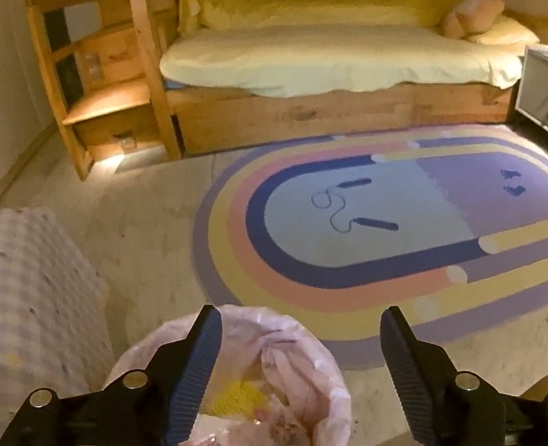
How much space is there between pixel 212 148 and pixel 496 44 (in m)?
1.44

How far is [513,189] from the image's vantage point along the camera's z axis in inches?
36.91

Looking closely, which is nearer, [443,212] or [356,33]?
[443,212]

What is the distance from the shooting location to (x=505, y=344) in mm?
567

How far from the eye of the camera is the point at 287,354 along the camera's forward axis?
394 millimetres

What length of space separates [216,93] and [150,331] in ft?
2.71

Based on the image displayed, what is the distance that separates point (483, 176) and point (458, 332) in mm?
651

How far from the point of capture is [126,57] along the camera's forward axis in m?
1.32

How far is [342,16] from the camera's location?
1.78 metres

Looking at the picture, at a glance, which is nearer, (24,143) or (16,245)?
(16,245)

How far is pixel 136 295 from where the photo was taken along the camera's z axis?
800mm

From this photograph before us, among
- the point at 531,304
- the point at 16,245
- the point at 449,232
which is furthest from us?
the point at 449,232

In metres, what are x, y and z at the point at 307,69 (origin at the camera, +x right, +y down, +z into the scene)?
(0.110, -0.533, 1.094)

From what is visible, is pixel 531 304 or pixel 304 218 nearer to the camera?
pixel 531 304

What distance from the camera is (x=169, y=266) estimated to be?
2.837ft

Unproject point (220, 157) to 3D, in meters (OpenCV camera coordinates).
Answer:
(-0.204, -0.247, 1.261)

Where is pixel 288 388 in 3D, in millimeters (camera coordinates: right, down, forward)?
(16, 217, 407)

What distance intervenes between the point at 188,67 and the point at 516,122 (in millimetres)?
1481

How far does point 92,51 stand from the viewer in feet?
4.15

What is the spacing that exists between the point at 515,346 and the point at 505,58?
121.9cm

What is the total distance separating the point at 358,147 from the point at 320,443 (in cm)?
109.0

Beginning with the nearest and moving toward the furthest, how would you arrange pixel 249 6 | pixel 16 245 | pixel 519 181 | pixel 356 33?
pixel 16 245 → pixel 519 181 → pixel 356 33 → pixel 249 6

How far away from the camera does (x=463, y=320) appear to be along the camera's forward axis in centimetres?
63.2
